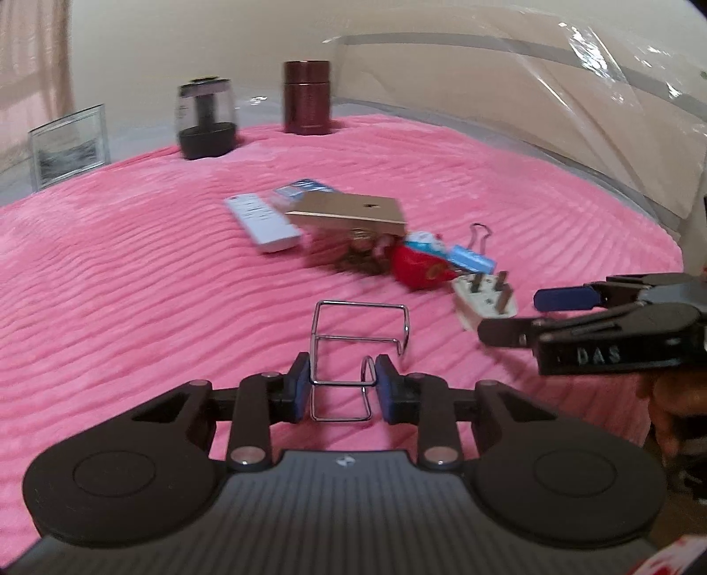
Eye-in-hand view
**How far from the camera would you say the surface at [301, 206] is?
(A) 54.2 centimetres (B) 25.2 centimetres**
B

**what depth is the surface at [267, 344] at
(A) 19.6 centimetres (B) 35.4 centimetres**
A

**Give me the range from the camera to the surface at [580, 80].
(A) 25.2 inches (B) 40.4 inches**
A

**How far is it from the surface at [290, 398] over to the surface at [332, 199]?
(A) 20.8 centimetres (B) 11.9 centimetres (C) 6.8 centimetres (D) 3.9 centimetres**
A

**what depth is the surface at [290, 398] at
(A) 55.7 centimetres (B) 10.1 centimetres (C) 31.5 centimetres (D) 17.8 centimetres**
B

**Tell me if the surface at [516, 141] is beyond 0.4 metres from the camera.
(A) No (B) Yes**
B

